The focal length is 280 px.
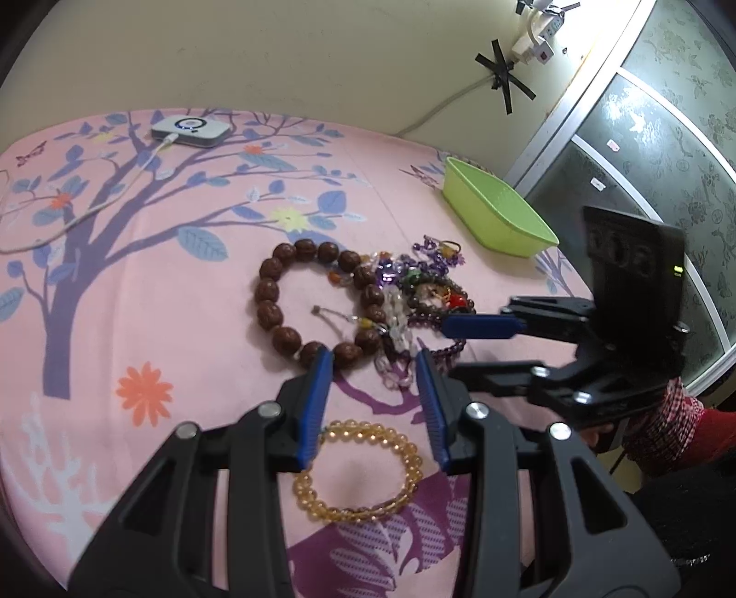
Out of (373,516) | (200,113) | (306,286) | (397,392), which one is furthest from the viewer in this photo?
(200,113)

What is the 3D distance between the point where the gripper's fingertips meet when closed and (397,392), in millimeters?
45

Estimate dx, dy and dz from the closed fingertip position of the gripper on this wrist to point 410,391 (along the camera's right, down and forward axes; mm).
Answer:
(24, 27, 37)

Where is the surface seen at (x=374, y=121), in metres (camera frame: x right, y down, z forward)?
(0.005, -0.303, 0.444)

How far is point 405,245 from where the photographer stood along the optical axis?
10.48 inches

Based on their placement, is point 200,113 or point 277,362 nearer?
point 277,362

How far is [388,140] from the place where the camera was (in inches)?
18.68

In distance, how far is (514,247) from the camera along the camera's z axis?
0.343 m

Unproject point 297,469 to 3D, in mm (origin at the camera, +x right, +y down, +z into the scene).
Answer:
(-20, 49, 65)

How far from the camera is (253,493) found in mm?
46

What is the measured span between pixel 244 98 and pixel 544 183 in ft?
2.389

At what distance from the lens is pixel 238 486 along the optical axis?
47 mm

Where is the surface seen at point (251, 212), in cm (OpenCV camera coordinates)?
(-9.6, -6.3, 20.9)

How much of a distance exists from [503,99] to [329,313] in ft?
2.030

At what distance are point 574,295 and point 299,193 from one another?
471 millimetres

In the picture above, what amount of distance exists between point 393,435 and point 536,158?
0.782 m

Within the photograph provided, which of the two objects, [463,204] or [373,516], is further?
[463,204]

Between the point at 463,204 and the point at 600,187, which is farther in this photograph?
the point at 600,187

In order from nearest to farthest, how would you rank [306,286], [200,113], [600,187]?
[306,286]
[200,113]
[600,187]

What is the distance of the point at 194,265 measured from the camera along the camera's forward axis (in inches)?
6.15

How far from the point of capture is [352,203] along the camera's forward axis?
276 millimetres

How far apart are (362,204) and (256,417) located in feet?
0.818

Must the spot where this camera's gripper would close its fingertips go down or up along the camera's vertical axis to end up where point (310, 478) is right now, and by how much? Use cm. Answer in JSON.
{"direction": "down", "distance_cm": 5.5}

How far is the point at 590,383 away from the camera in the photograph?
111 millimetres

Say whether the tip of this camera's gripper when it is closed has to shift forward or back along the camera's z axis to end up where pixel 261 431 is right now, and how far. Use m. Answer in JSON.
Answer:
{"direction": "back", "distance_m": 0.065}

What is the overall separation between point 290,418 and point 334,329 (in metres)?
0.100

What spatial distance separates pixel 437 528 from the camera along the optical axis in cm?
11.6
